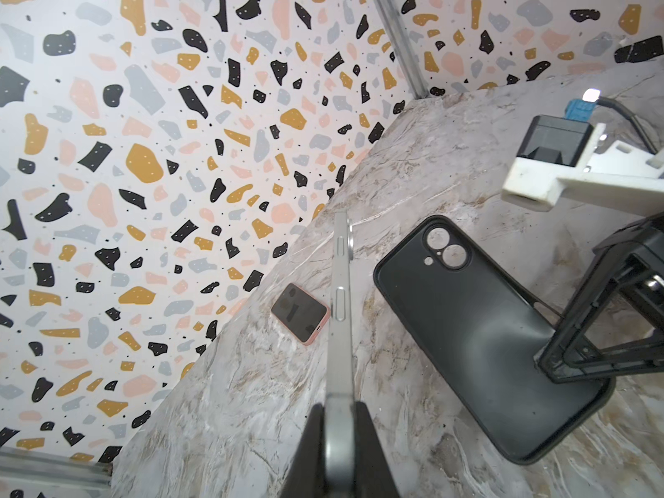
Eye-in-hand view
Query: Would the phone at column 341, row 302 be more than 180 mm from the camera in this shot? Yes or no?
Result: no
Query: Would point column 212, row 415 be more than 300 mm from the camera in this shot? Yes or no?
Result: yes
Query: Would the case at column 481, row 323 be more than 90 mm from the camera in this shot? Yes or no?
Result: yes
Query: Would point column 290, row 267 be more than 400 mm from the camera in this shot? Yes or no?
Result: yes
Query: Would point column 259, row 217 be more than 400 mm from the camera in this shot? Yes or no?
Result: yes
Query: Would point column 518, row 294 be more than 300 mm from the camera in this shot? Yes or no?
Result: no
